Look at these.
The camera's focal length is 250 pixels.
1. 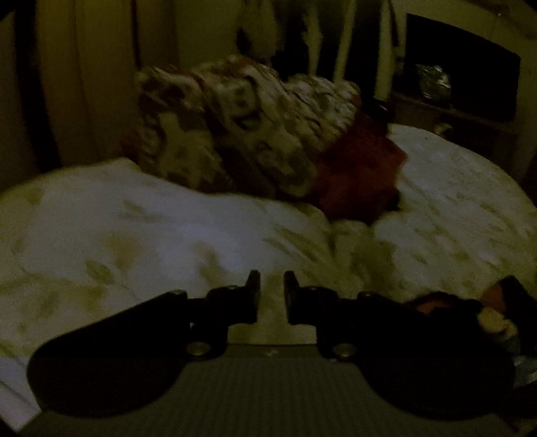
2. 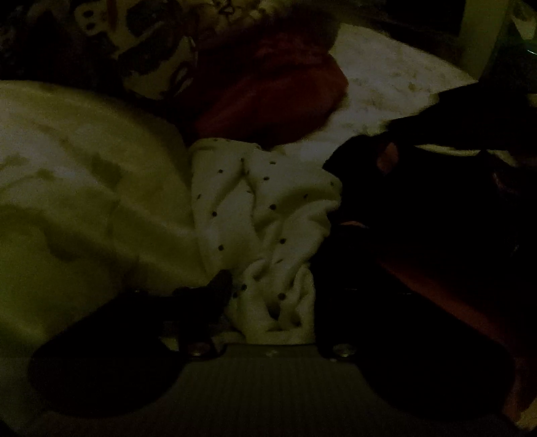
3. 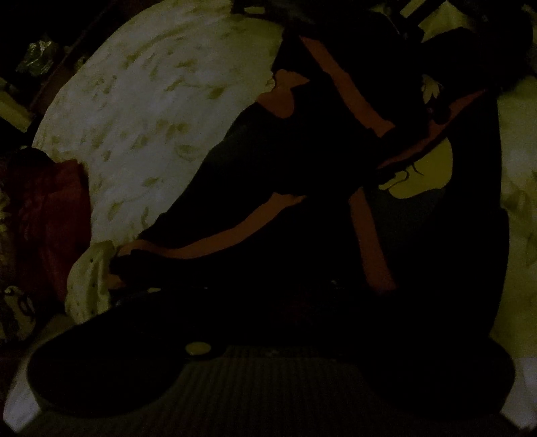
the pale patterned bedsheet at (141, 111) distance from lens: 36.8 cm.
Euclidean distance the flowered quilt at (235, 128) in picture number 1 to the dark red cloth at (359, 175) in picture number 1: 30.6 cm.
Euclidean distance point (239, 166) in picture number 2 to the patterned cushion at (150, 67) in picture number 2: 11.8 cm.
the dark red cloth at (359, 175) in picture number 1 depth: 52.8 cm.
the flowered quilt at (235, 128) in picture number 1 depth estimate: 35.7 cm.
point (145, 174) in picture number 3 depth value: 33.0 cm.
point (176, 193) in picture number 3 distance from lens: 30.1 cm.
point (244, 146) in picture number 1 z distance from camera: 37.6 cm.
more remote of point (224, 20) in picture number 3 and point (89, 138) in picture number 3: Point (89, 138) in picture number 3.
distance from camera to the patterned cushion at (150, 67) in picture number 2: 16.4 cm.
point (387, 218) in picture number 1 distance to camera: 58.2 cm.
